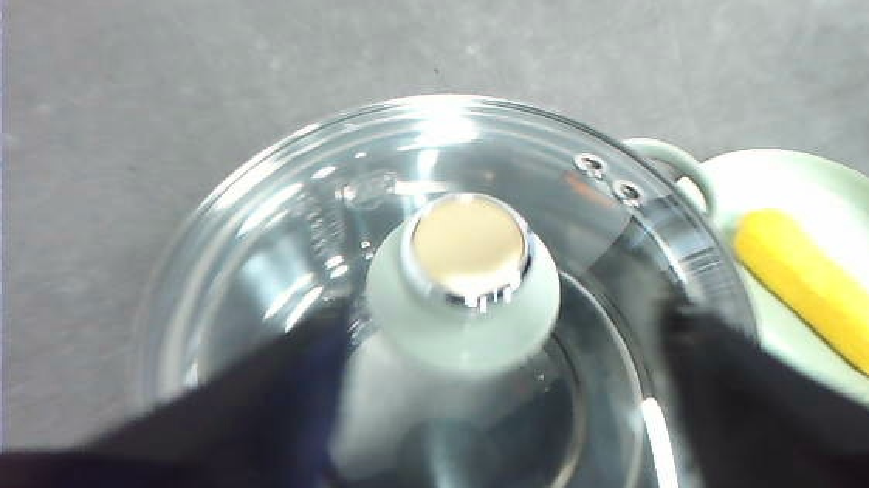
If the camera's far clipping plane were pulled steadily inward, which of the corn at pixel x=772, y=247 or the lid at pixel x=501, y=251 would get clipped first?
The corn.
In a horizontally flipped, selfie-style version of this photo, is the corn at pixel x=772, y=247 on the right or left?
Left.
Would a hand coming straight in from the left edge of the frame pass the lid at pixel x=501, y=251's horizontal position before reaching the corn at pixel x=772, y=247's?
Yes.
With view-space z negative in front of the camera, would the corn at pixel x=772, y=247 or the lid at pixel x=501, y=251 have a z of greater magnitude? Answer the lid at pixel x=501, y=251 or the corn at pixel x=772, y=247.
The corn.
